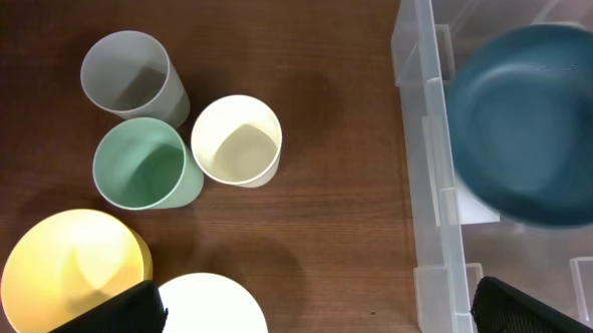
Input: When the yellow bowl at (78, 260) is dragged toward the photo's centre, which side of it leads, left or right?
Output: right
Input: If this photo were placed immediately to the left of another photo, would the blue bowl at (545, 94) be closer to the join than to this photo's outer edge?
Output: yes
Input: If the next step is grabbing the green cup, which way, right or left in the camera image, should the gripper head?
Output: left
